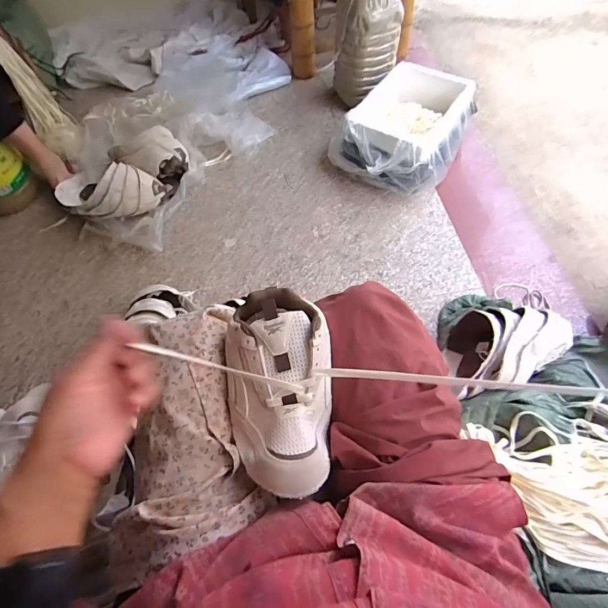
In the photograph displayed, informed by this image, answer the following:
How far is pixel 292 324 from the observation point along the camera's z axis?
41.4 centimetres

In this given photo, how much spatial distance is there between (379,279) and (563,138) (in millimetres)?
876

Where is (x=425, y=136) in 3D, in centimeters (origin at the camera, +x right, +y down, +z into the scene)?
(34.7, -47.8, 108.4)

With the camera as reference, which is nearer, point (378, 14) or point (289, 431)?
point (289, 431)

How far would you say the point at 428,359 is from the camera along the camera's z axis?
43.1 centimetres

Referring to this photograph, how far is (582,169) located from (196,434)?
140.6cm

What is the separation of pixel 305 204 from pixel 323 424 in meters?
0.841

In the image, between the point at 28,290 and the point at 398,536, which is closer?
the point at 398,536

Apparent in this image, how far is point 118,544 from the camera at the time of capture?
38.2 cm

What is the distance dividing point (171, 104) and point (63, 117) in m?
0.353

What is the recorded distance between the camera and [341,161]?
1.155 meters

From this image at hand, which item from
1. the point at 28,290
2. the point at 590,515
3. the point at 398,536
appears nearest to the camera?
the point at 398,536

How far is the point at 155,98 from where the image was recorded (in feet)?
4.470

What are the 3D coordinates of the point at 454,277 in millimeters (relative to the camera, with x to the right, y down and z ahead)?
(387, -68, 979)

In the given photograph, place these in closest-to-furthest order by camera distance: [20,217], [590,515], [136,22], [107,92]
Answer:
[590,515] → [20,217] → [107,92] → [136,22]

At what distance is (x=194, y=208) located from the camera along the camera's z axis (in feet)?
3.783

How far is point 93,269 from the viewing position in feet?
3.418

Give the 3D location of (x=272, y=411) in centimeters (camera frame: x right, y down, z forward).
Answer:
(-3.2, 11.0, 38.8)

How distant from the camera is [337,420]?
41.6cm

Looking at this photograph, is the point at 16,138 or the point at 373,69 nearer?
the point at 16,138

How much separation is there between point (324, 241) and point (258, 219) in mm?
213

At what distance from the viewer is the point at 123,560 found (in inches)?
14.82

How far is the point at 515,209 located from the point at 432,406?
90.6 cm
